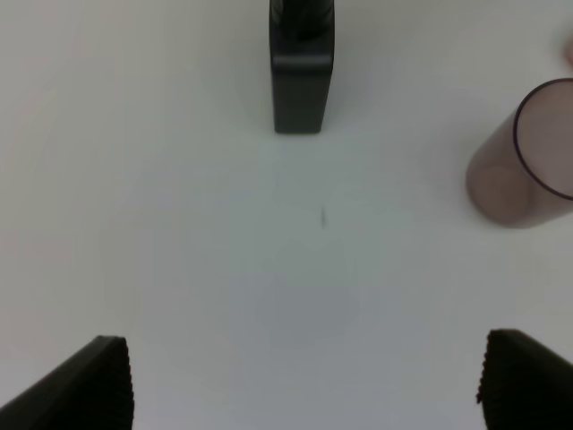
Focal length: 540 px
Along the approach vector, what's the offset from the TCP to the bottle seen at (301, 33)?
20cm
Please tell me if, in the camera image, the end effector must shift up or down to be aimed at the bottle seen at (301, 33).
up
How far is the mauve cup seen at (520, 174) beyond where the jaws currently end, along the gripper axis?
17cm
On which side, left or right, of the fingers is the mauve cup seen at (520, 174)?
right
